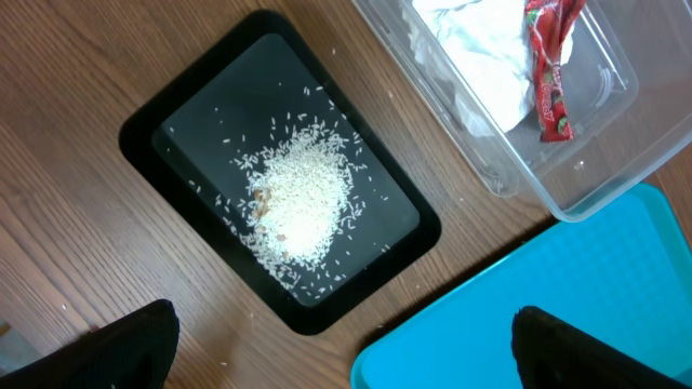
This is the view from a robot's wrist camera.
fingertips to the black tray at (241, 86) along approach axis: 282 millimetres
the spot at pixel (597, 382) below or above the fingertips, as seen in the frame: below
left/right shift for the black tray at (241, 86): 104 millimetres left
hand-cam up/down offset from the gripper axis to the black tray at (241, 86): 18 millimetres up
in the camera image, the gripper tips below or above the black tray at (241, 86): below
